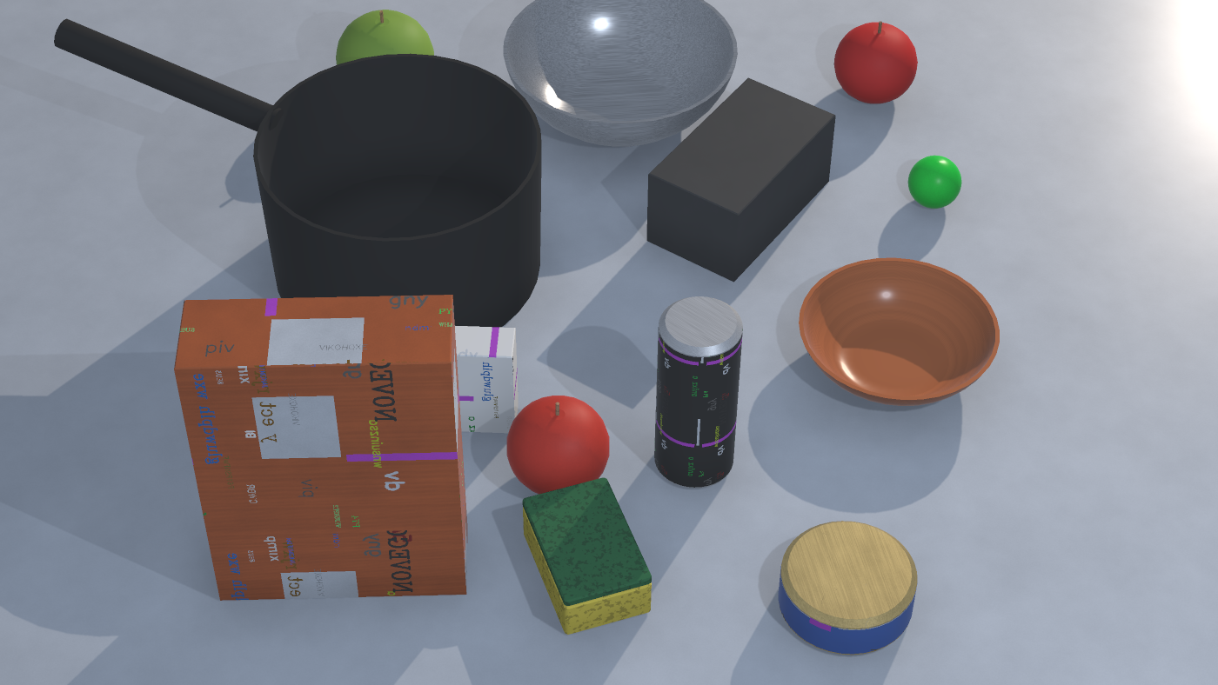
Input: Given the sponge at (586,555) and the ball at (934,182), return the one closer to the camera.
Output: The sponge
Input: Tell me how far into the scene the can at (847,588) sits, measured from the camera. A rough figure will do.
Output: About 4 feet
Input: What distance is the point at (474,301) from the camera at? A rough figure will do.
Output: About 5 feet
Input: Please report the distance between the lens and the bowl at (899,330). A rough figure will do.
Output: About 5 feet
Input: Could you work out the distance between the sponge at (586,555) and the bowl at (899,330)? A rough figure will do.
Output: About 1 foot
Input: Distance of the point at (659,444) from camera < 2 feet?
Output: No
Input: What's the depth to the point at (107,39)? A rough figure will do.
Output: About 5 feet
